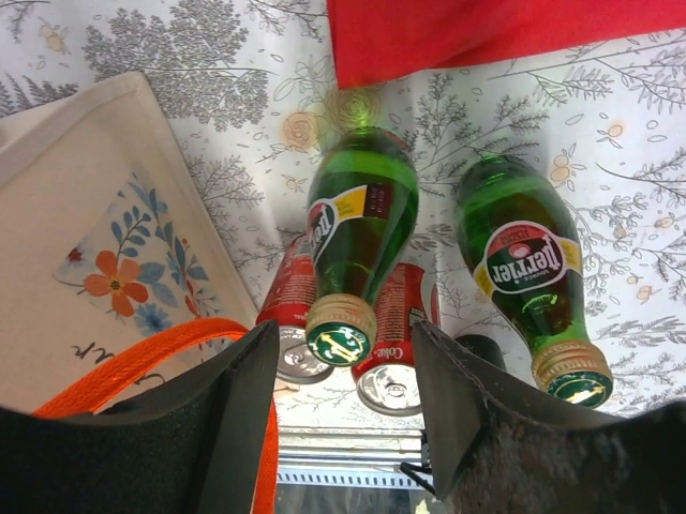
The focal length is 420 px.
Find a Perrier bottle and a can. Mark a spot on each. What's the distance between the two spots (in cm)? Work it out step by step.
Perrier bottle: at (518, 240), depth ≈ 21.5 cm
Can: at (292, 295), depth ≈ 27.8 cm
Difference in the image plane ≈ 12.8 cm
Depth difference = 27.8 - 21.5 = 6.3 cm
Total distance = √(difference in the image plane² + depth difference²) = √(12.8² + 6.3²) = 14.3 cm
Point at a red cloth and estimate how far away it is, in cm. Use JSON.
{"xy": [387, 40], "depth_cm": 25.5}
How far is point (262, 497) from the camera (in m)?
0.279
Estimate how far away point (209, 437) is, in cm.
7.6
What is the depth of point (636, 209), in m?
0.312
